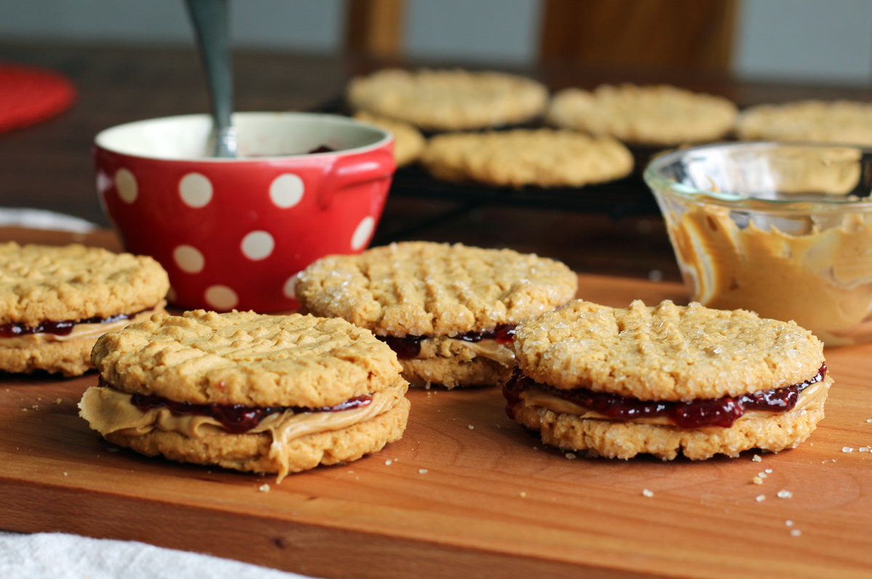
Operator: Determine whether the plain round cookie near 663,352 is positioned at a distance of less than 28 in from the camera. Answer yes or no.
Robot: yes
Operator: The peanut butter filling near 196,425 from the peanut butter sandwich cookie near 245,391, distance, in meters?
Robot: about 0.013 m
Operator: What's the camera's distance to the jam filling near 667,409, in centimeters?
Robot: about 32.4 cm
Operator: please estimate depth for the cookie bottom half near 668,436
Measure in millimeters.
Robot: about 326 mm
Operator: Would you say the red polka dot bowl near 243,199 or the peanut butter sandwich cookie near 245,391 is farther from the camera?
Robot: the red polka dot bowl
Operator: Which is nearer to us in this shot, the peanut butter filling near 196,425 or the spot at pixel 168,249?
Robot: the peanut butter filling near 196,425
